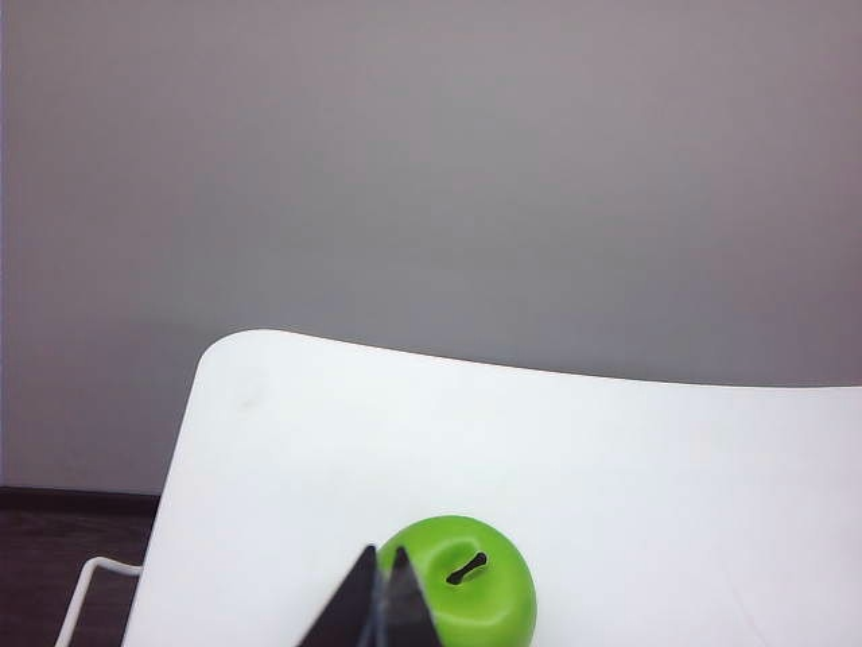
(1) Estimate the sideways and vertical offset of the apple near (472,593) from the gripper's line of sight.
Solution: right 0.8 in, down 5.6 in
